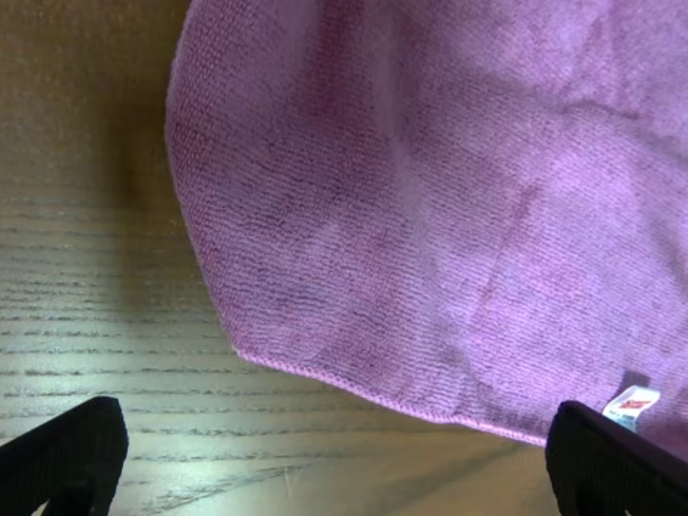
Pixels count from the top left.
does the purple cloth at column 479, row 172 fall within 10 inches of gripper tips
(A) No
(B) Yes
B

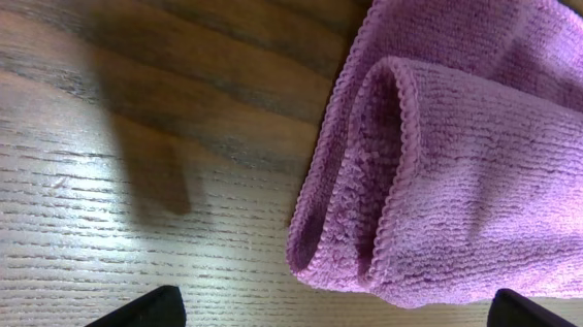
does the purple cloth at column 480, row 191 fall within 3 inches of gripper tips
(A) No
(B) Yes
B

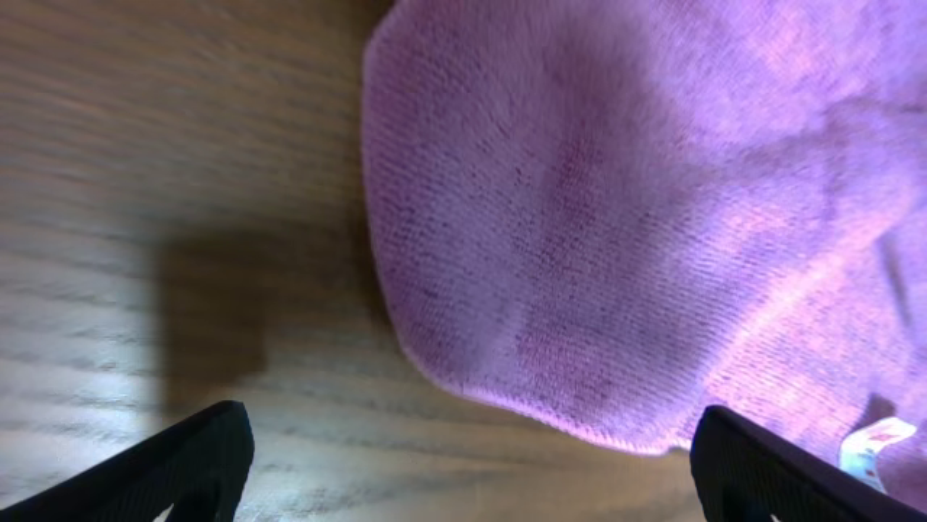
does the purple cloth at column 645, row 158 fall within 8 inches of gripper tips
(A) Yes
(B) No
A

